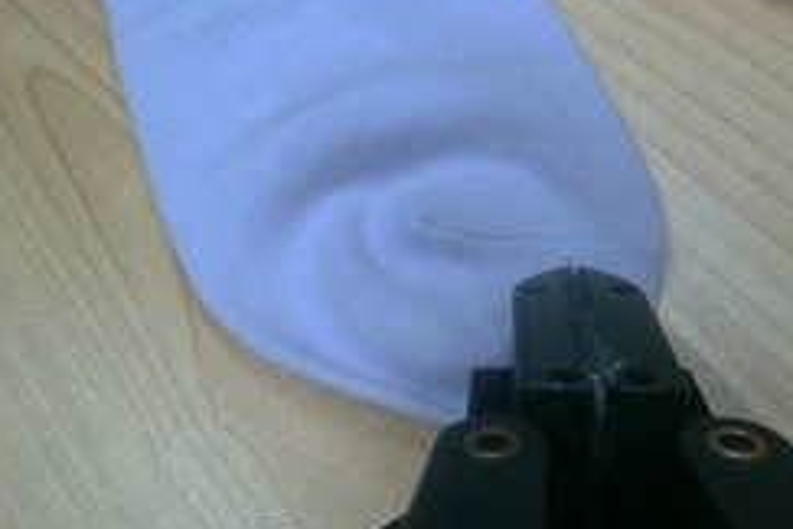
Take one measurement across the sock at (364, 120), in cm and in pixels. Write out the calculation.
Real size ≈ 8.3 cm
Edge pixels: (161, 202), (573, 37)
Size in pixels = √((573 − 161)² + (202 − 37)²) = 444 px
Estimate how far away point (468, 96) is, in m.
0.114
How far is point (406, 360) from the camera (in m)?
0.098
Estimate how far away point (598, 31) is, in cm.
13.8
